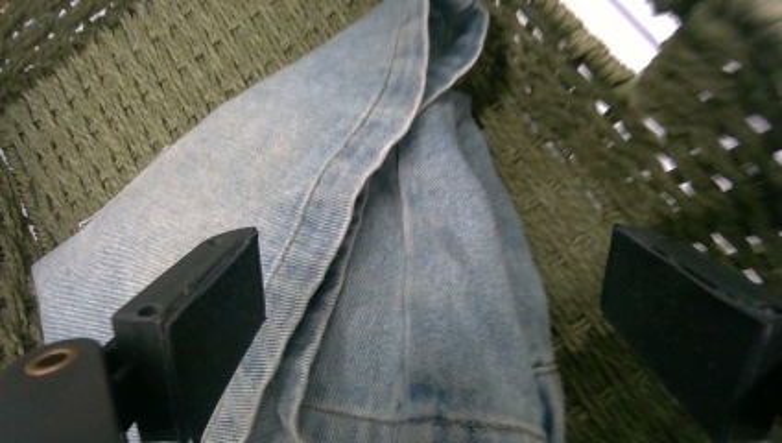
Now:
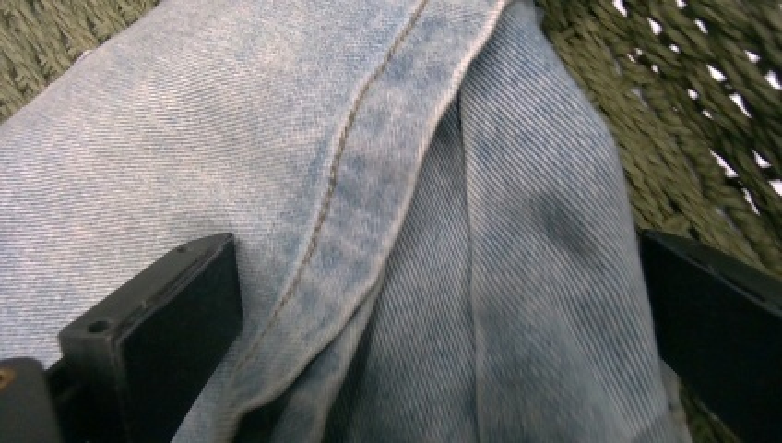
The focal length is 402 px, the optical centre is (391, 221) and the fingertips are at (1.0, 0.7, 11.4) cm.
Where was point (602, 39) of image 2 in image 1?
[519, 108]
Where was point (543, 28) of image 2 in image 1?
[470, 109]
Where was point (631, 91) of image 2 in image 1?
[544, 144]
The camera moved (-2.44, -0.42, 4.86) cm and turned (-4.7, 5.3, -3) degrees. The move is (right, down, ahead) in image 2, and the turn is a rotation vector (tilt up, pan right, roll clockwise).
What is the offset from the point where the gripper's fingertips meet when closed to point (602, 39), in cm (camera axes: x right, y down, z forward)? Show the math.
Match in image 1: (519, 108)
Lens distortion: small
Without the rotation = (519, 108) rotated by (4.7, -5.3, 3) degrees = (488, 81)
Shift in x = 488 - 602 = -114 px
Pixels from centre = 488 - 391 = 97 px
Depth = (focal length × move right - pixels from centre × move ahead) / shift = (402 × (-2.44) - 97 × 4.86) / (-114) = (-980.88 - 471.42) / (-114) = -1452.3 / (-114) = 12.7 cm
Right of the camera = (x - centre x) × depth / focal length = (602 - 391) × 12.7 / 402 = 6.7 cm
Down from the camera = (y - centre y) × depth / focal length = (39 - 221) × 12.7 / 402 = -5.7 cm
Offset = (right, down, depth) - fingertips = (6.7, -5.7, 12.7) - (1.0, 0.7, 11.4) = (5.7, -6.4, 1.3) cm
Between the fingers? no
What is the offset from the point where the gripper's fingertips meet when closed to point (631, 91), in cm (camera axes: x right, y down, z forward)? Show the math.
Match in image 1: (544, 144)
Lens distortion: small
Without the rotation = (544, 144) rotated by (4.7, -5.3, 3) degrees = (510, 119)
Shift in x = 510 - 631 = -121 px
Pixels from centre = 510 - 391 = 119 px
Depth = (focal length × move right - pixels from centre × move ahead) / shift = (402 × (-2.44) - 119 × 4.86) / (-121) = (-980.88 - 578.34) / (-121) = -1559.22 / (-121) = 12.9 cm
Right of the camera = (x - centre x) × depth / focal length = (631 - 391) × 12.9 / 402 = 7.7 cm
Down from the camera = (y - centre y) × depth / focal length = (91 - 221) × 12.9 / 402 = -4.2 cm
Offset = (right, down, depth) - fingertips = (7.7, -4.2, 12.9) - (1.0, 0.7, 11.4) = (6.7, -4.9, 1.5) cm
Between the fingers? no
